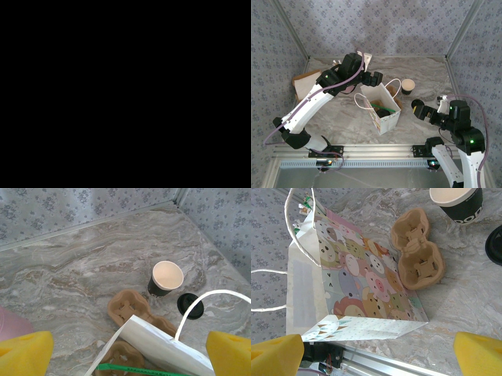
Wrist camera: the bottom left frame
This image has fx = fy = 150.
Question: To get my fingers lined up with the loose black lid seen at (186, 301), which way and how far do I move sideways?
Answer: right: 7.3 inches

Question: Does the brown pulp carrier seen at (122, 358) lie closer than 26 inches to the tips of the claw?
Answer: yes

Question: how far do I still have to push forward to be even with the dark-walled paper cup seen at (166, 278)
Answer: around 12.3 inches

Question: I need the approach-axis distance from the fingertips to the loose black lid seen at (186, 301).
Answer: around 13.9 inches

